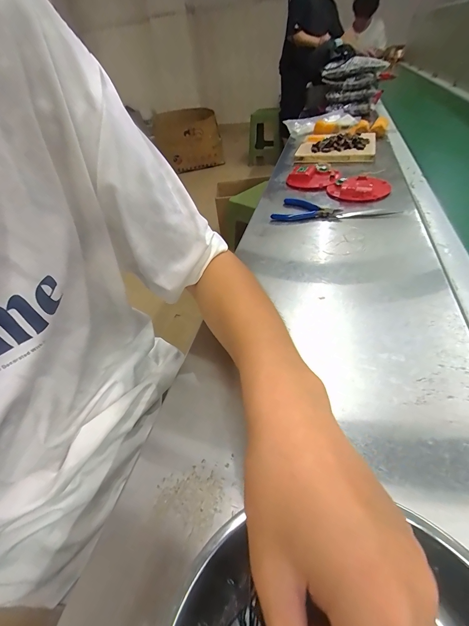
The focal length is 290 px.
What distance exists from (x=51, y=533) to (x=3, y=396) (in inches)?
6.83

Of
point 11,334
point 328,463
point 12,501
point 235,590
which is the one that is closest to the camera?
point 328,463

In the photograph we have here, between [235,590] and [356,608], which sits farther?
[235,590]

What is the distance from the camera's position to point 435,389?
26.7 centimetres

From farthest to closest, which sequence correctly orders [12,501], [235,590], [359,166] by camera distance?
1. [359,166]
2. [12,501]
3. [235,590]

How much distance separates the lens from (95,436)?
301 mm

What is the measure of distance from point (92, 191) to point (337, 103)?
1135 millimetres

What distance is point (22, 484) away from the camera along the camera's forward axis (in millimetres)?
276

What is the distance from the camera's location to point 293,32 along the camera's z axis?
6.238ft

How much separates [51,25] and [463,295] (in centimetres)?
44.6

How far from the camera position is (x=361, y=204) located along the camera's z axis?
0.546 meters

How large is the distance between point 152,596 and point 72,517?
0.200 metres

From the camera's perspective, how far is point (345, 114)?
3.186 ft

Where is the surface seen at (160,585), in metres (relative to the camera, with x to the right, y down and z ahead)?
(-0.101, 0.371, 0.397)

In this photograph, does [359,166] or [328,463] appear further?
[359,166]

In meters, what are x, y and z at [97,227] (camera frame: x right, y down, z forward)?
(-0.112, -0.070, 0.239)

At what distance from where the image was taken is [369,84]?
985 millimetres

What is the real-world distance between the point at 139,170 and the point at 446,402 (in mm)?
329

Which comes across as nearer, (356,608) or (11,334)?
(356,608)

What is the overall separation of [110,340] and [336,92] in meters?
1.154

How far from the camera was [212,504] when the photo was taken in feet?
0.729

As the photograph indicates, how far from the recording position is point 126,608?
1.254 ft

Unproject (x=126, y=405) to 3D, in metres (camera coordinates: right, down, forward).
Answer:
(-0.123, 0.104, 0.329)
